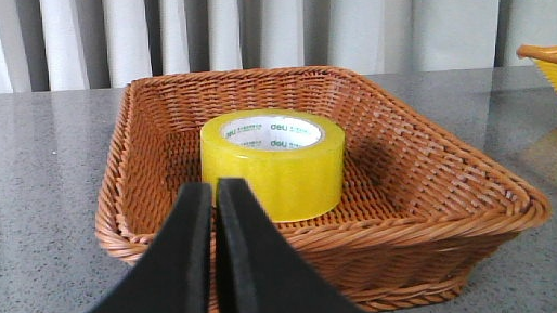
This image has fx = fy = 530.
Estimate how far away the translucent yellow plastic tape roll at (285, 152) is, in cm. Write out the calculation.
Actual span ≈ 10.4 cm
Edges: (202, 165), (342, 165)
Apparent span = 342 - 202 = 140 px
Distance from the camera = focal length * actual span / apparent span = 530 * 10.4 / 140 = 39.4 cm
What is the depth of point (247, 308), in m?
0.071
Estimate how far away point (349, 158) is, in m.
0.480
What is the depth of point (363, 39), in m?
0.777
